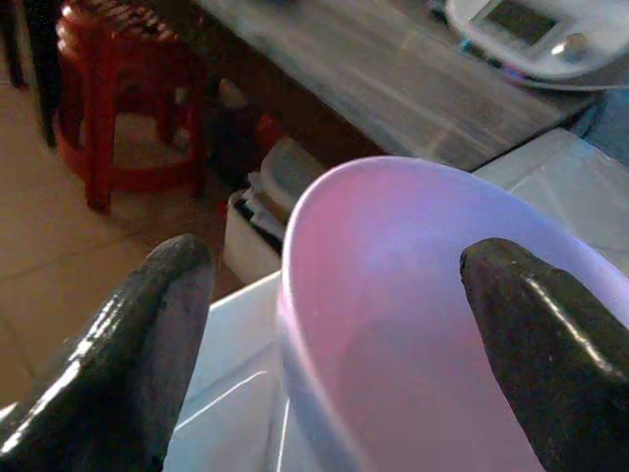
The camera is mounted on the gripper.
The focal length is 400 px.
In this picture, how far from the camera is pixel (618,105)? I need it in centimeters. ~55.6cm
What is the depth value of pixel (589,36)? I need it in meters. ~0.545m
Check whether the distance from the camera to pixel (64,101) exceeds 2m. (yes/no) No
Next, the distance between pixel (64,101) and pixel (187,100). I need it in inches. ~12.4in
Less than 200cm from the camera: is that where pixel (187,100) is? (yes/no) Yes
